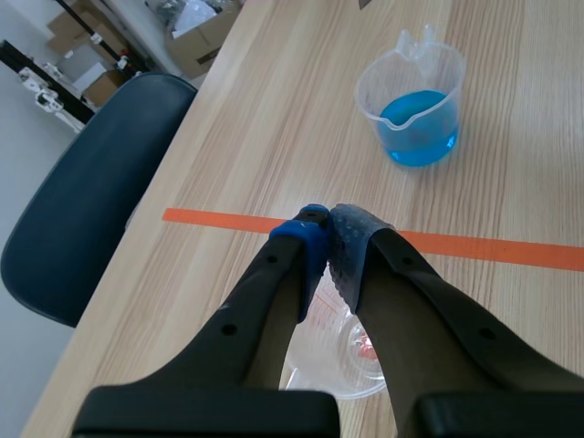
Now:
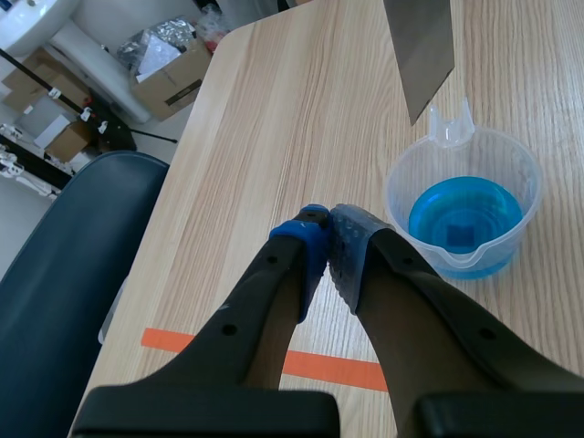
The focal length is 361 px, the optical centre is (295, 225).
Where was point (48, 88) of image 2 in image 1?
[91, 32]
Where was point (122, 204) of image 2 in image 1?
[156, 117]
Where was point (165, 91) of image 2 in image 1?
[198, 50]
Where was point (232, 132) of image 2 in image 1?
[253, 64]
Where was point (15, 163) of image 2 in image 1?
[55, 99]
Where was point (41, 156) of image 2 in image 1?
[78, 98]
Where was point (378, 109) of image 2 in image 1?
[374, 48]
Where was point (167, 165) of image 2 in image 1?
[194, 93]
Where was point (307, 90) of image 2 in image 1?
[320, 32]
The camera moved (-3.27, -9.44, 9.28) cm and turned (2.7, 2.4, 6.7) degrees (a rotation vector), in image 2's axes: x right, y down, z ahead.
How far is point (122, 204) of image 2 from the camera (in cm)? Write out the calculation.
Match in image 1: (156, 117)
Lens distortion: small
Corrected for the turn = (156, 117) rotated by (-2.7, -2.4, -6.7) degrees = (129, 151)
Disparity in y = 151 - 204 = -53 px
Pixels from centre = 151 - 225 = -74 px
Depth = (focal length · move down - pixels from centre · move ahead) / disparity = (361 · (-9.44) - (-74) · 9.28) / (-53) = (-3407.84 - (-686.72)) / (-53) = -2721.12 / (-53) = 51.3 cm
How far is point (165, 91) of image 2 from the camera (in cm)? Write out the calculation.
Match in image 1: (198, 50)
Lens distortion: small
Corrected for the turn = (198, 50) rotated by (-2.7, -2.4, -6.7) degrees = (165, 82)
Disparity in y = 82 - 91 = -9 px, too small to triangulate
Estimated depth ≈ 200.7 cm
